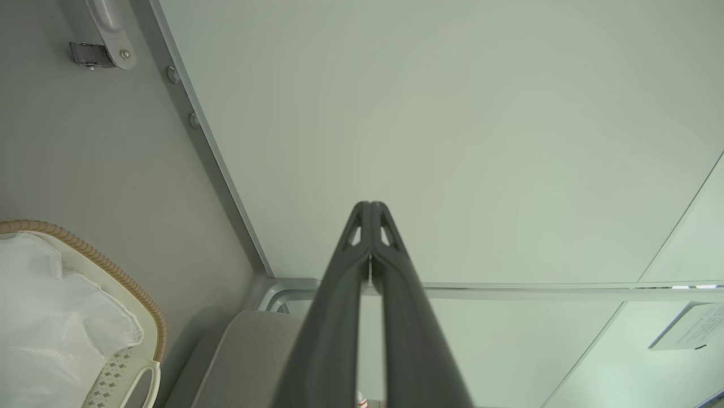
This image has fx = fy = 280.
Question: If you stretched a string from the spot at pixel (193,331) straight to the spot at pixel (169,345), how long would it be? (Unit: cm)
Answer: 7.7

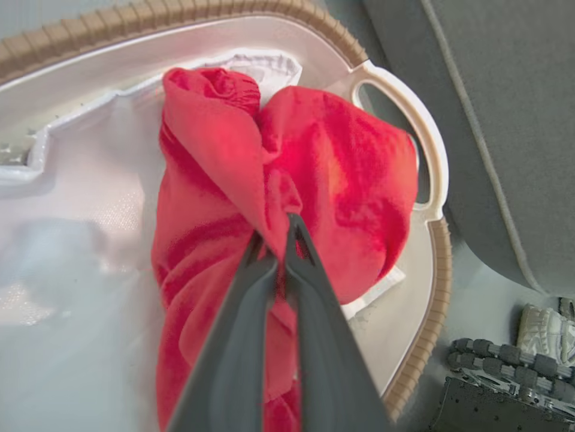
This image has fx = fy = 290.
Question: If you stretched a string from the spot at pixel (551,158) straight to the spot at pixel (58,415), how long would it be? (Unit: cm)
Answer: 44.6

